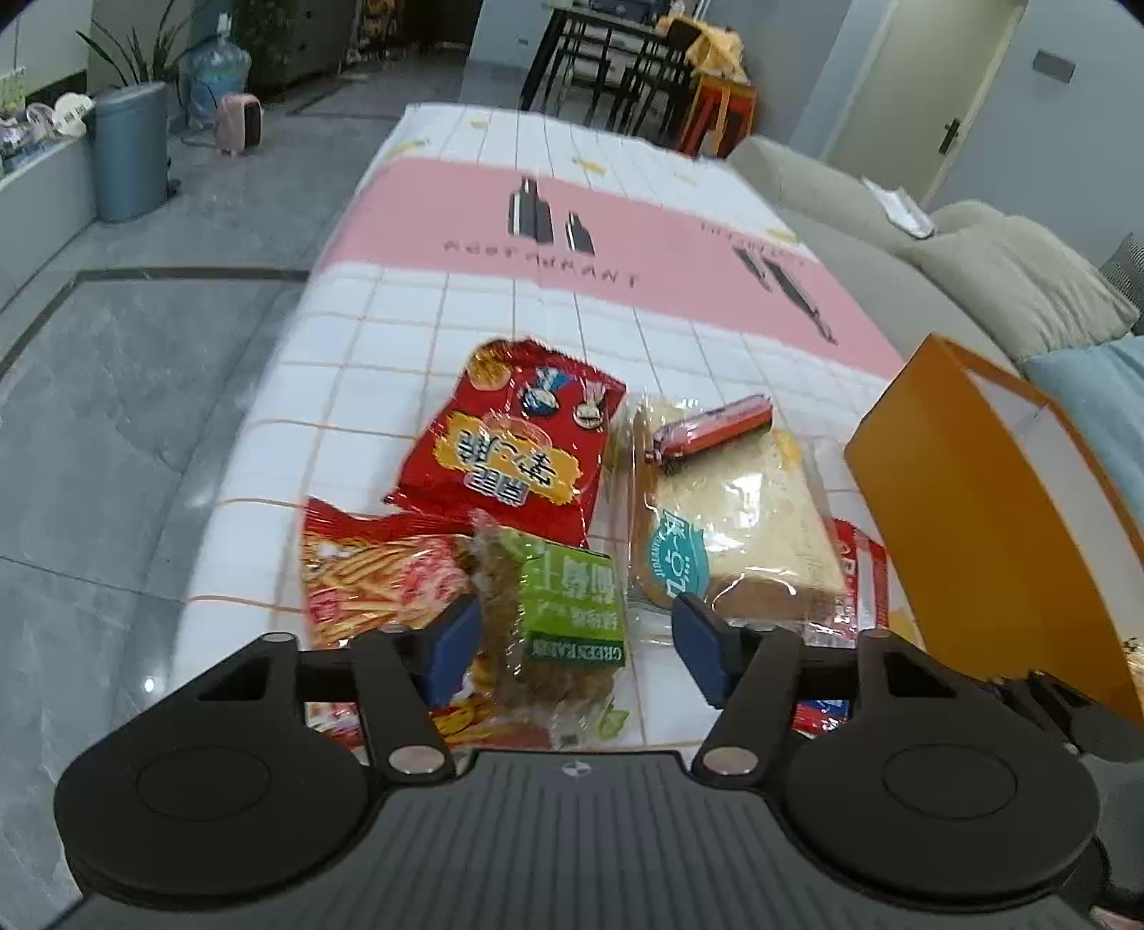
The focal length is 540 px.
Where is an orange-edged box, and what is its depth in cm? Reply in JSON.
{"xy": [1014, 544], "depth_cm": 20.2}
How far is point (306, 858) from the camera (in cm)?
3.9
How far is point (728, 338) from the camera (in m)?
0.405
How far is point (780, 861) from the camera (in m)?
0.042
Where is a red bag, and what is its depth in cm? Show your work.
Pixel: (514, 447)
Endpoints: (436, 416), (601, 458)
Span in the image = √((601 - 436)² + (458 - 416)²) = 170 px
Physical span ≈ 7.6 cm
Depth = focal length × physical span / span in the image = 540 × 7.6 / 170 = 24.1 cm
